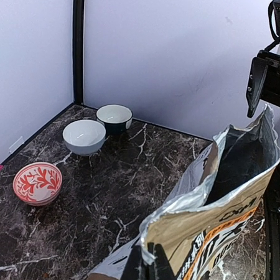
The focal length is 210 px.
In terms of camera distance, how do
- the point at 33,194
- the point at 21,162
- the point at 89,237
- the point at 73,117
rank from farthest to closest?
the point at 73,117 > the point at 21,162 > the point at 33,194 > the point at 89,237

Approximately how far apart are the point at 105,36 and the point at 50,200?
0.572 metres

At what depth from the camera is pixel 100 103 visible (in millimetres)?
850

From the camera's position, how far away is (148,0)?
576mm

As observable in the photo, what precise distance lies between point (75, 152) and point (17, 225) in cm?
23.6

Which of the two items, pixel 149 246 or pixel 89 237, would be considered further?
pixel 89 237

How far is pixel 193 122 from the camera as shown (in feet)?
2.493

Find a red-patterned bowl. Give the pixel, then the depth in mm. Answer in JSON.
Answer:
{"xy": [37, 182], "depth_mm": 462}

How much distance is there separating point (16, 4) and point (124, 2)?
343 mm

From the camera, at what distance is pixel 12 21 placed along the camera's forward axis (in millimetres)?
429

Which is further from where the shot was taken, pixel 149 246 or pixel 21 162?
pixel 21 162

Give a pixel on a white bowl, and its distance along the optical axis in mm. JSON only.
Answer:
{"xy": [84, 136], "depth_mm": 586}

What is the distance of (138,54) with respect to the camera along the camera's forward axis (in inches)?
27.20

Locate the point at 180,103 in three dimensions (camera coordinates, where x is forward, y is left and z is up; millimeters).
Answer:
(737, -141, 130)

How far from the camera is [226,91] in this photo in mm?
656

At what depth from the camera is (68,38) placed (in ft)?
2.225

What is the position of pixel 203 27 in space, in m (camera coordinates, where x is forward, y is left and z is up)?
(0.570, -0.194, 0.345)

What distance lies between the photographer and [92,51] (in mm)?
739

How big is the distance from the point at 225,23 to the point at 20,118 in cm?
68.2

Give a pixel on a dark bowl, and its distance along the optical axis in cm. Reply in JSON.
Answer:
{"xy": [114, 116], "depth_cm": 65.9}
